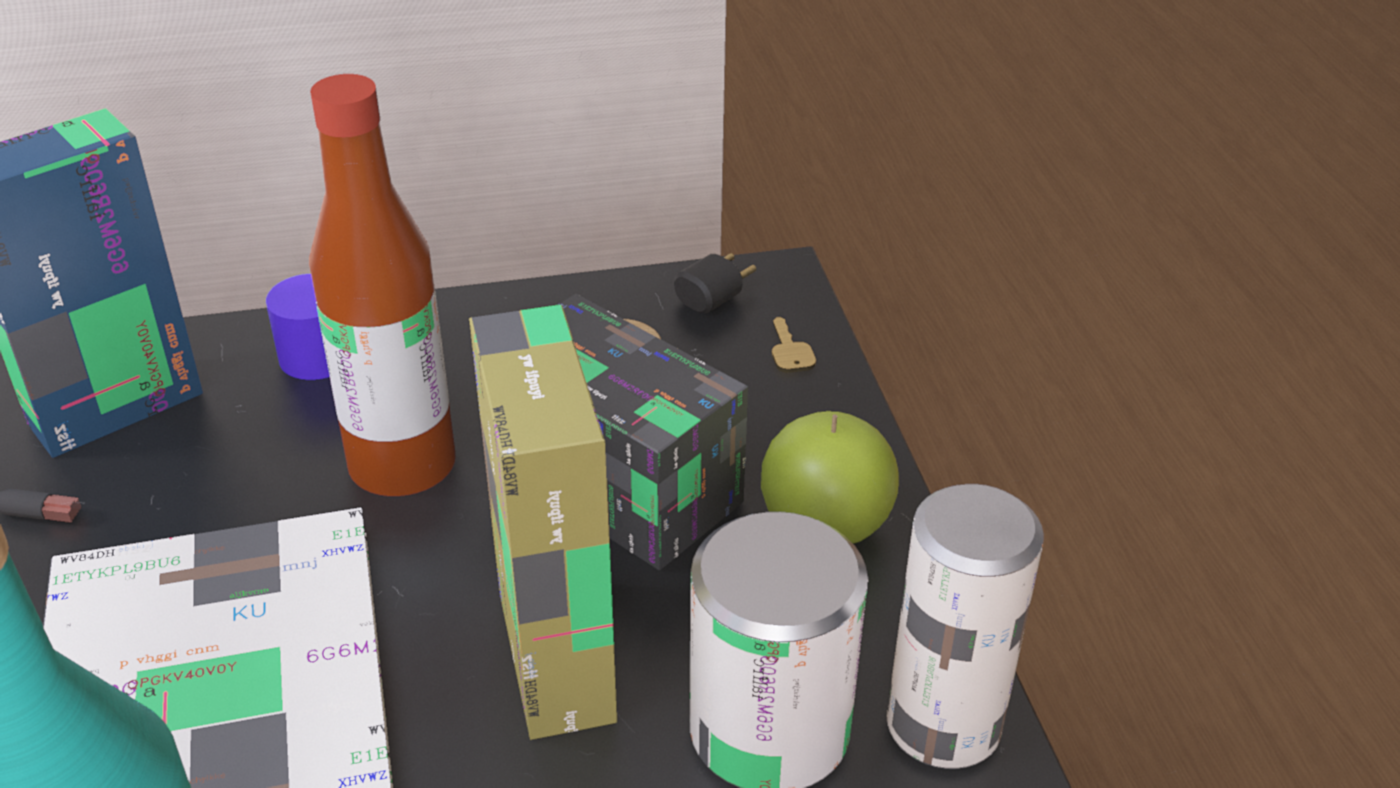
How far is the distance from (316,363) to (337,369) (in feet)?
0.41

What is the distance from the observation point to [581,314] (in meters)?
0.81

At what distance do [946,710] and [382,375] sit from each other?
327mm

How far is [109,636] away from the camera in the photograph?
2.344ft

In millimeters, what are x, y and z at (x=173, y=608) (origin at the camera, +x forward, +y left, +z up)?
(729, 256, -104)

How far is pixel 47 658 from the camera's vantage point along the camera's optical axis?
411 millimetres

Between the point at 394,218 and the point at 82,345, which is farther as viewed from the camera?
the point at 82,345

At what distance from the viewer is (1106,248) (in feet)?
8.19

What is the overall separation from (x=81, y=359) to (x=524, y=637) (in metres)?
0.34

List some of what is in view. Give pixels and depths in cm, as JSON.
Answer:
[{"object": "key", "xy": [791, 351], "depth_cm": 91.5}, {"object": "can", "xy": [962, 623], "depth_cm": 61.7}]

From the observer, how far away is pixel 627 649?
0.74 m

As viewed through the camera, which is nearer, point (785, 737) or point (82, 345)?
point (785, 737)

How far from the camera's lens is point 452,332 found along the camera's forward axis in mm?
933

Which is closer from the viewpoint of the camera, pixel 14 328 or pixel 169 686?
pixel 169 686

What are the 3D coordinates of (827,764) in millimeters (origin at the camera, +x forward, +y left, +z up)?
(668, -57, -165)

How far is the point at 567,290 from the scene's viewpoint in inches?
38.13

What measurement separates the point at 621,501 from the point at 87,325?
12.15 inches

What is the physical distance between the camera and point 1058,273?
7.997 ft
